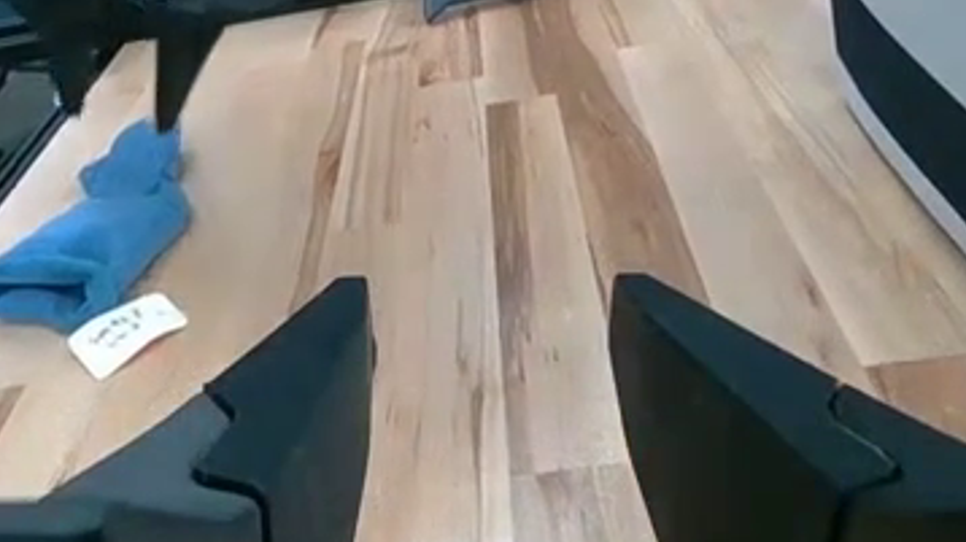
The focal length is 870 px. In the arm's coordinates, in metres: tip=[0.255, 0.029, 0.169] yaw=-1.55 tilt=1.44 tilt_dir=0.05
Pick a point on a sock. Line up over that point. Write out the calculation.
Sock: at (84, 252)
Where the gripper would land: below the picture
Offset right in the picture ≈ -0.216 m
Offset up in the picture ≈ 0.273 m
Picture right, in the arm's axes = (cos(yaw), sin(yaw)) = (cos(-1.55), sin(-1.55)) = (0.021, -1.000)
Picture up, in the arm's axes = (-sin(yaw), cos(yaw)) = (1.000, 0.021)
Move = offset right · picture right + offset up · picture up = -0.216 · (0.021, -1.000) + 0.273 · (1.000, 0.021) = (0.268, 0.222) m
Goal = tip + move = (0.255, 0.029) + (0.268, 0.222) = (0.523, 0.251) m
Distance to move = √(0.268² + 0.222²) = 0.348 m
Lined up before moving (within 0.02 m)? 0.348 ≥ 0.02, so no
